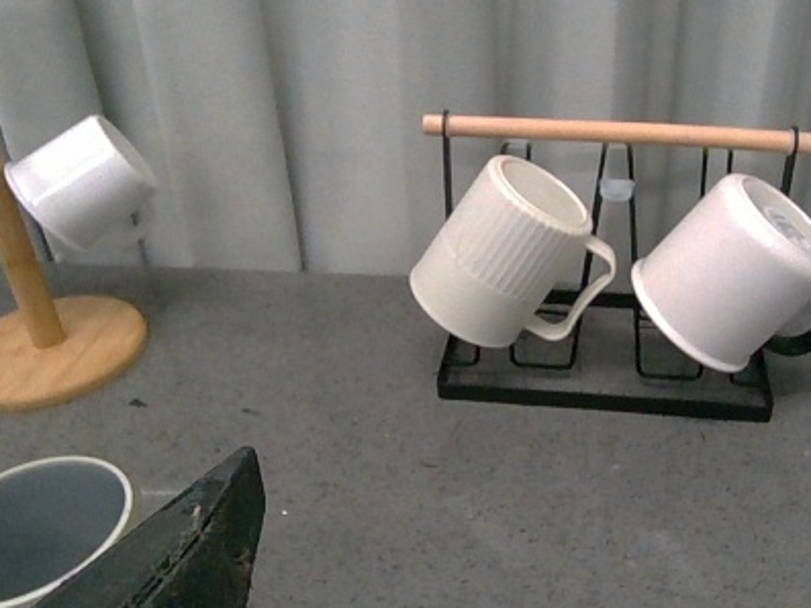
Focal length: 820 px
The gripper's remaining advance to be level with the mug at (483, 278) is 34.8 cm.
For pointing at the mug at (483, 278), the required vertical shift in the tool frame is down.
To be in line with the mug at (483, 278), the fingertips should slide 2.8 cm left.
